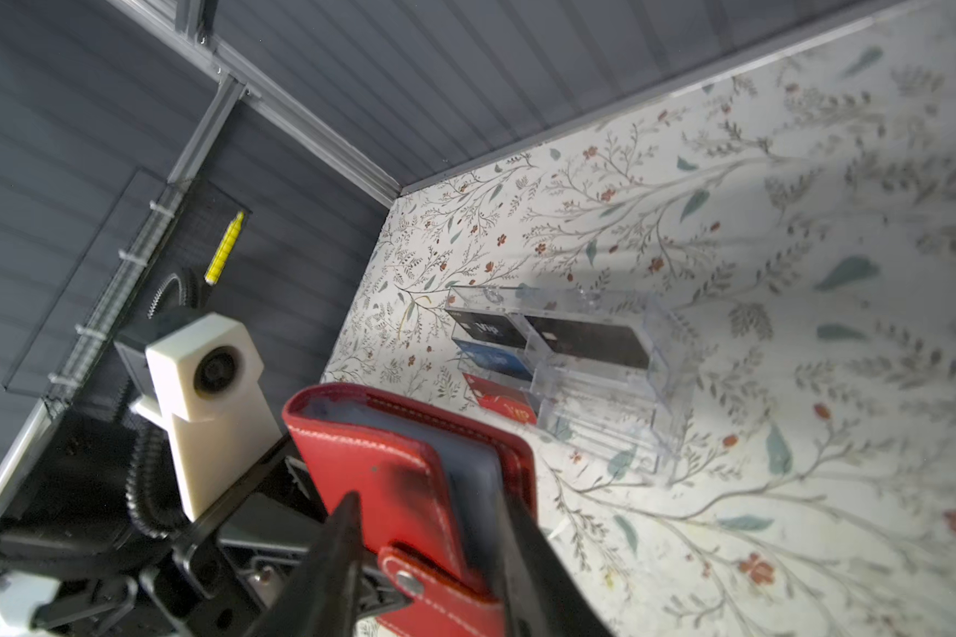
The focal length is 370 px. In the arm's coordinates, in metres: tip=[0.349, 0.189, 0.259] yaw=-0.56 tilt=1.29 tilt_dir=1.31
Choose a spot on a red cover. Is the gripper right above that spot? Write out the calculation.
Red cover: pixel (365, 459)
Going straight down, the gripper lands at: (710, 578)
Error right in the image ≈ -0.012 m
Error up in the image ≈ 0.013 m
Image right, in the arm's axes = (cos(yaw), sin(yaw)) = (cos(-0.56), sin(-0.56)) = (0.847, -0.531)
Image up, in the arm's axes = (-sin(yaw), cos(yaw)) = (0.531, 0.847)
Move = error right × image right + error up × image up = -0.012 × (0.847, -0.531) + 0.013 × (0.531, 0.847) = (-0.003, 0.017) m
New position = tip + move = (0.349, 0.189) + (-0.003, 0.017) = (0.346, 0.206) m
Length of the move = √((-0.003)² + 0.017²) = 0.017 m
Lined up (within 0.02 m)? 0.017 < 0.02, so yes
